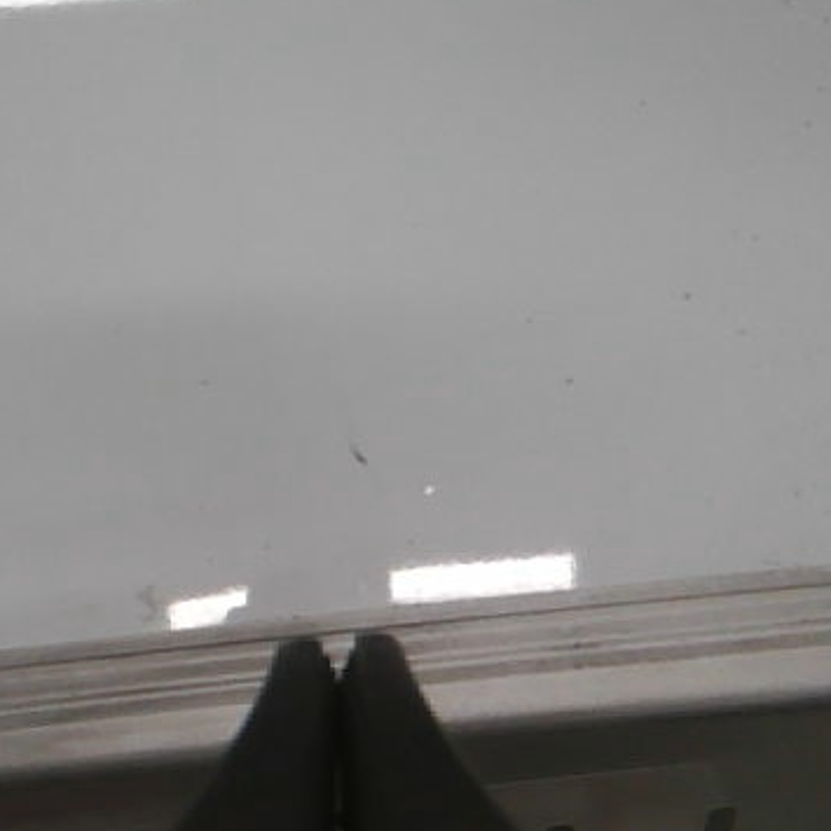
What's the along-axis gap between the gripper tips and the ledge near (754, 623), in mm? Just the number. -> 53
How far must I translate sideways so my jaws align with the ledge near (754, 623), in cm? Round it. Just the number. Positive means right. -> 6
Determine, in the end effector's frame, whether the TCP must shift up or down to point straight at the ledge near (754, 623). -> down
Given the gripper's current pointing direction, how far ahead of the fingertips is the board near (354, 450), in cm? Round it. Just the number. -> 8
